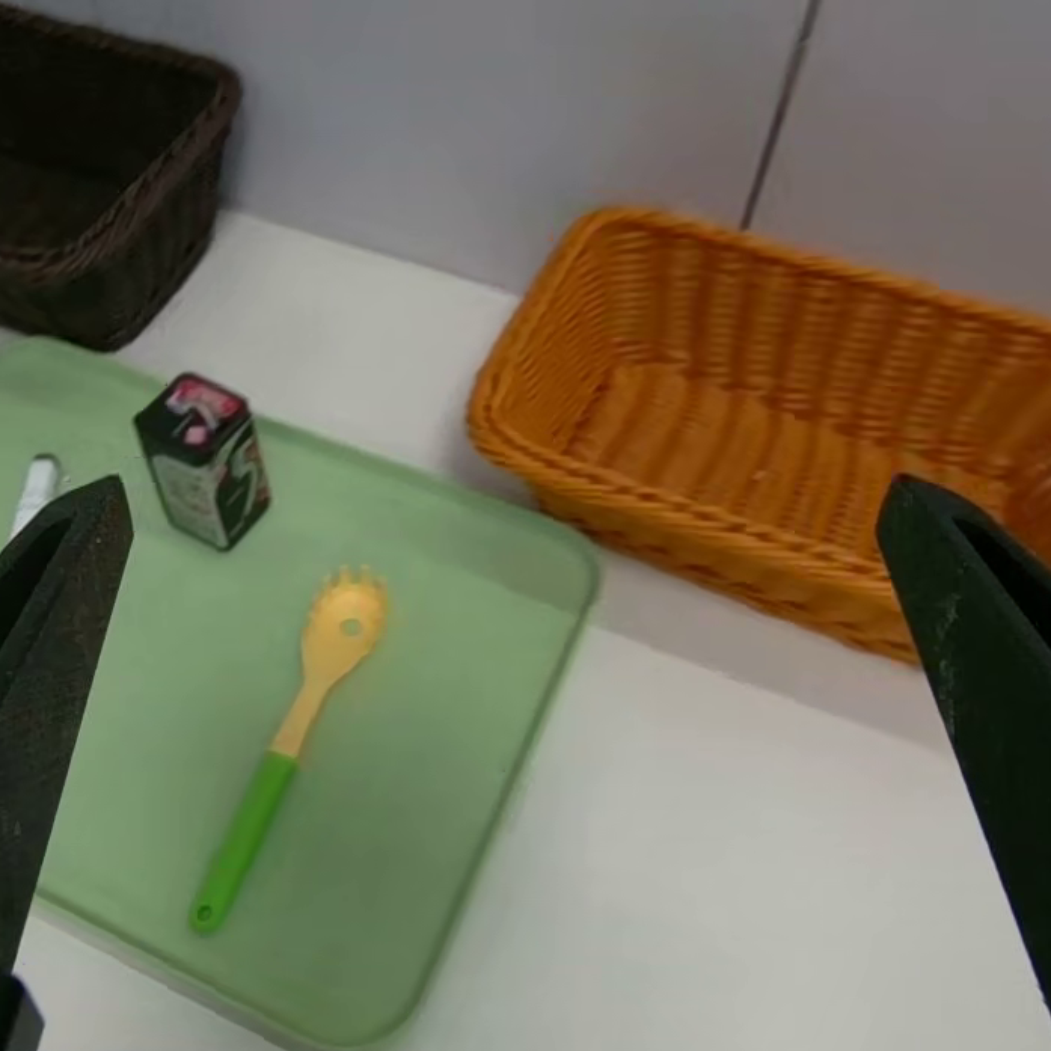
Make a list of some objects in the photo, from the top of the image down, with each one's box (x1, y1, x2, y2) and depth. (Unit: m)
small black drink carton: [134, 374, 270, 550]; 0.435 m
white marker: [9, 454, 60, 540]; 0.503 m
green handled spaghetti spoon: [190, 567, 388, 933]; 0.460 m

